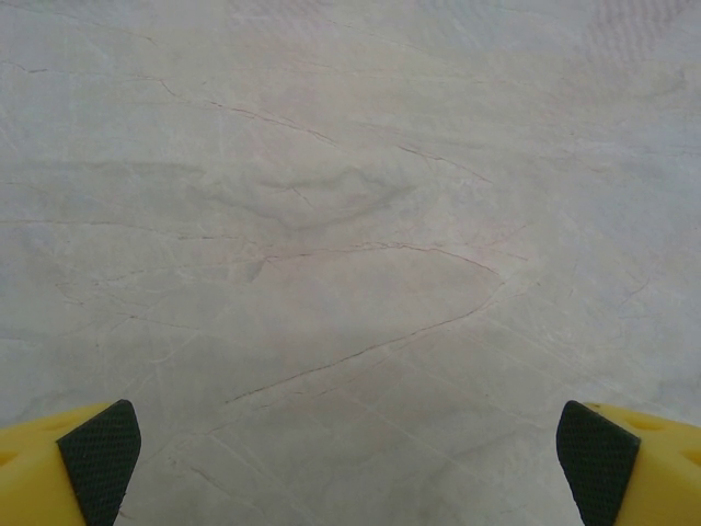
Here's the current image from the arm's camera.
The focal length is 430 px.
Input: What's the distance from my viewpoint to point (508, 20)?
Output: Approx. 31.6 cm.
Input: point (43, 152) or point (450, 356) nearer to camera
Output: Point (450, 356).
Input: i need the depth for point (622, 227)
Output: Approx. 20.4 cm.
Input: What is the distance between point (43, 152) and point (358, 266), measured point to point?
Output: Approx. 15.6 cm.
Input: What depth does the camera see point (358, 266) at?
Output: Approx. 17.7 cm.
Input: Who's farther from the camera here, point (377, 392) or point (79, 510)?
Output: Point (377, 392).
